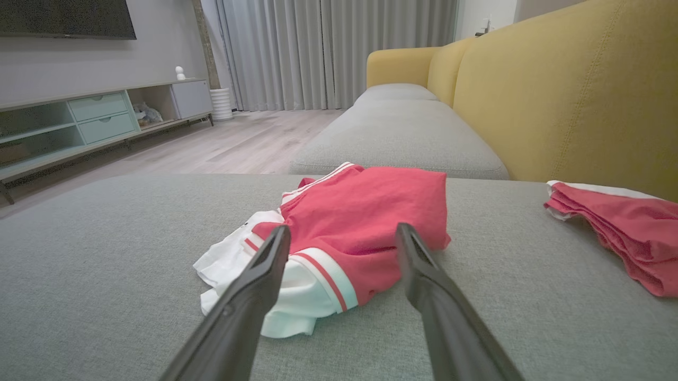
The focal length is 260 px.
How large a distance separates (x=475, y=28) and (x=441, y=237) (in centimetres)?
269.5

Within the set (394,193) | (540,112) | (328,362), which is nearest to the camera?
(328,362)

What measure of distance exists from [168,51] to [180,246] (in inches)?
132.75

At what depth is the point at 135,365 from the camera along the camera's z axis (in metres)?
0.18

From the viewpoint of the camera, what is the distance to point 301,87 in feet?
11.92

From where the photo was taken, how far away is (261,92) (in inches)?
147.53

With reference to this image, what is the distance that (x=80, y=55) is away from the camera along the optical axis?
6.305ft

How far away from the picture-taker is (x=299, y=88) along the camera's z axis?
363.7 cm

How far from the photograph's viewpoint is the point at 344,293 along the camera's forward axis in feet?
0.60

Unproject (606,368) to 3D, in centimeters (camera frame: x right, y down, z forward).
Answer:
(17.7, 10.4, 16.2)

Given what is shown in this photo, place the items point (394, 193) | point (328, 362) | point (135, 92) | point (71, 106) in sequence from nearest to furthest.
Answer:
point (328, 362)
point (394, 193)
point (71, 106)
point (135, 92)

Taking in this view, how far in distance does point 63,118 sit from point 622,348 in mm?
2606

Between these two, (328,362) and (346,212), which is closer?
(328,362)

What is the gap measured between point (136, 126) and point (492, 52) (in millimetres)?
2480

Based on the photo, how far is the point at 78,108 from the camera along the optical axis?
1.66m

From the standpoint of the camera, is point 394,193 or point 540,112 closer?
point 394,193

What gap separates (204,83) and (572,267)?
11.002ft

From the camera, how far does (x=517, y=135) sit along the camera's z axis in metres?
0.66

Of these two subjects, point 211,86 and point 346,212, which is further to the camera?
point 211,86

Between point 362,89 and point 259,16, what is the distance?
1617mm

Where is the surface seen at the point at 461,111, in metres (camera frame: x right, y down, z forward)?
(0.587, -0.488, 1.254)

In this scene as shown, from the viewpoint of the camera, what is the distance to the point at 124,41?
223.5 cm

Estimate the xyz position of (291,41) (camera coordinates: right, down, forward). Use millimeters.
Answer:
(-637, -2240, 3384)
